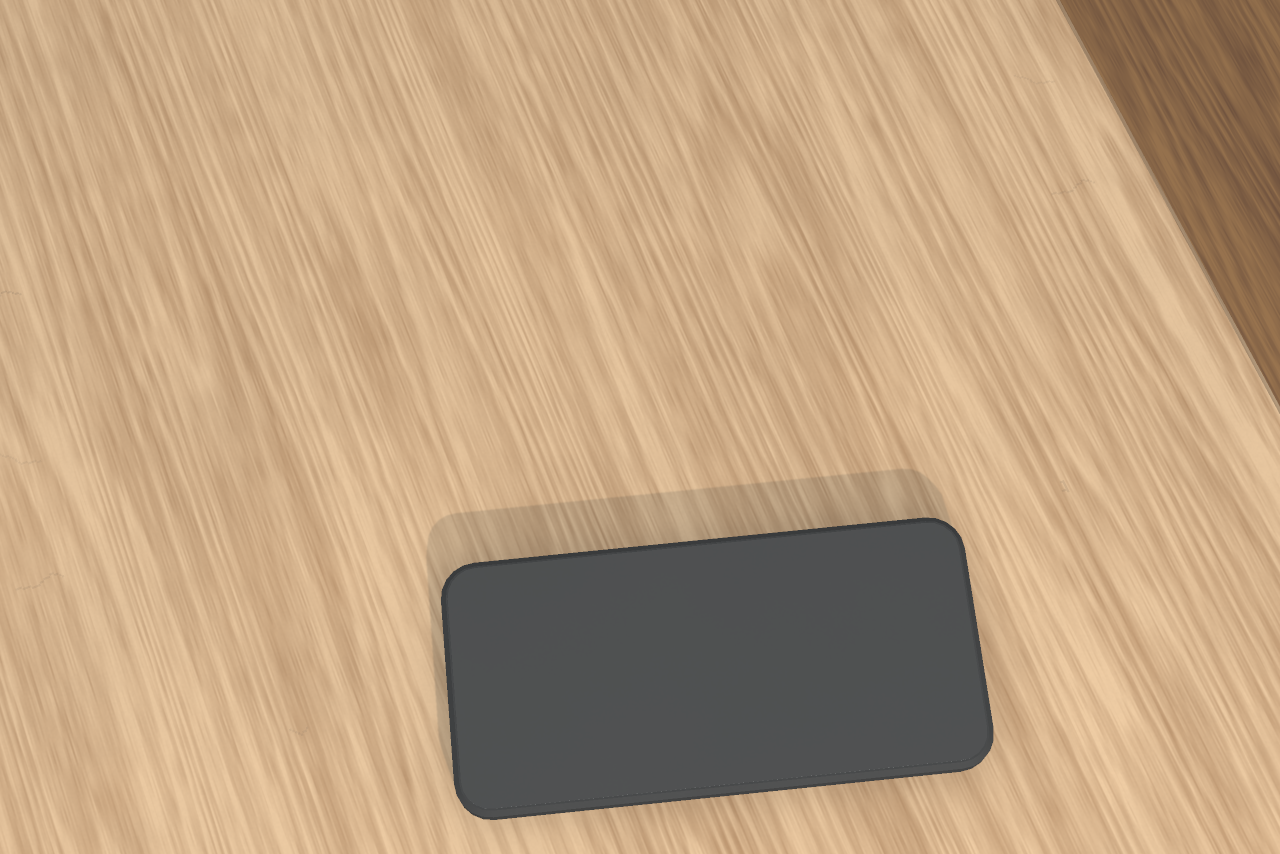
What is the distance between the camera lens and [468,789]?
0.53m

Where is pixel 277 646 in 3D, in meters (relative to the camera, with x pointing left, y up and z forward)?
(0.099, -0.060, 0.553)

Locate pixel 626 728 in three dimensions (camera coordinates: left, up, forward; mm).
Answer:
(4, -80, 537)

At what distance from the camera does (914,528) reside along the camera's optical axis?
55.4 centimetres

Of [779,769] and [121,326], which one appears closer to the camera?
[779,769]

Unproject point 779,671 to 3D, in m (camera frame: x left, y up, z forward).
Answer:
(-0.037, -0.065, 0.541)

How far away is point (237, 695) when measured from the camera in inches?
21.61

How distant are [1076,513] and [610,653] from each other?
0.14 metres

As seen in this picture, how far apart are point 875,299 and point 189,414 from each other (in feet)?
0.65

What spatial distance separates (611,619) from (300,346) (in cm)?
12.2

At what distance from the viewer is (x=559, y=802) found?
531 millimetres

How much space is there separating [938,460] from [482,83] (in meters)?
0.18

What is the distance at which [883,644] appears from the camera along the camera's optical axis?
0.54 meters

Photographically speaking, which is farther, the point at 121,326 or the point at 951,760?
the point at 121,326

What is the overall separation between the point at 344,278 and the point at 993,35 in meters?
0.21

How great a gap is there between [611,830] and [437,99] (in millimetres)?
223

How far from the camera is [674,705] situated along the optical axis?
1.767 ft

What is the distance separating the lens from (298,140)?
60.3 centimetres

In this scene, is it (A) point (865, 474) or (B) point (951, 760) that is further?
(A) point (865, 474)

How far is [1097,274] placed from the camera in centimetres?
58.7

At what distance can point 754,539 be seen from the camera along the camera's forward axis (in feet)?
1.82
